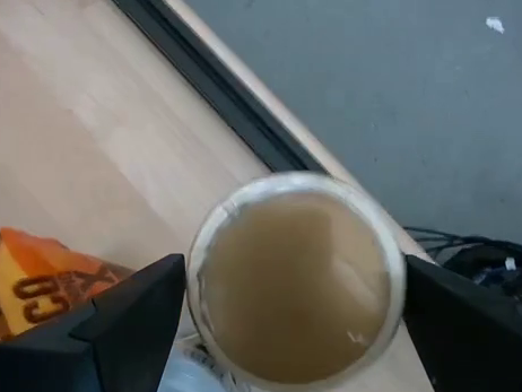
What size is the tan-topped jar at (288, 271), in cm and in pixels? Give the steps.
Physical size ≈ 5.6 cm
Edges: (248, 184), (341, 382)
Apparent size = √((341 - 248)² + (382 - 184)²) = 219 px
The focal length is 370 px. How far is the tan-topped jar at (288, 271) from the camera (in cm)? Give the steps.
Depth = focal length · physical size / apparent size = 370 · 5.6 / 219 = 9.5 cm
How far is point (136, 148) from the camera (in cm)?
21.6
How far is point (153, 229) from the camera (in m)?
0.210
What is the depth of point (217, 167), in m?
0.213
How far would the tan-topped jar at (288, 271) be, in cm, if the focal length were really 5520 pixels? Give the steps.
Depth = focal length · physical size / apparent size = 5520 · 5.6 / 219 = 141.2 cm
